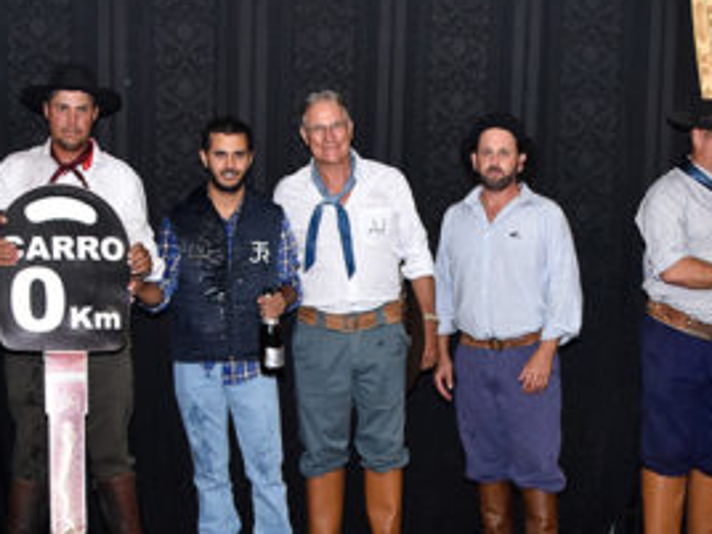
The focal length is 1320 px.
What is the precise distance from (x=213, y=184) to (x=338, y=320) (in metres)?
0.62

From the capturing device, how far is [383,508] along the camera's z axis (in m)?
4.68

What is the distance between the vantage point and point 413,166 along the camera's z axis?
16.8ft

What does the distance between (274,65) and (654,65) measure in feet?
4.90

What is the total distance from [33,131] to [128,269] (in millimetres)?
976

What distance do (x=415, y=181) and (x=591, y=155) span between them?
0.70 meters

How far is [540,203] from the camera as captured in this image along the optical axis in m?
4.59

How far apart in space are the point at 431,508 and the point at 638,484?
85cm

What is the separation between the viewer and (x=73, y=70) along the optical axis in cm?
445

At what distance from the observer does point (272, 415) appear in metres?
4.56

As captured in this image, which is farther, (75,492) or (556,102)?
(556,102)

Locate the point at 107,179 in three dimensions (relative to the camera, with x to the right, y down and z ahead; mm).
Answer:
(-826, -289, 4459)

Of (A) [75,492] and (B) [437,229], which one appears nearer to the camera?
(A) [75,492]

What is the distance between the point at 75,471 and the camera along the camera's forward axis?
411 cm

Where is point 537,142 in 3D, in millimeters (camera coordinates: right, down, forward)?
(712, -484, 5161)

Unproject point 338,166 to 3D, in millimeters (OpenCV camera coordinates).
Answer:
(-57, -343, 4558)

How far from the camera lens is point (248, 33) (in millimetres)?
5026

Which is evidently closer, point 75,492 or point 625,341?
point 75,492

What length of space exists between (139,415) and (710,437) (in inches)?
84.6

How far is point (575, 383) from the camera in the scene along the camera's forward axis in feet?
17.2

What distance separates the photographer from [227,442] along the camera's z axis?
456cm
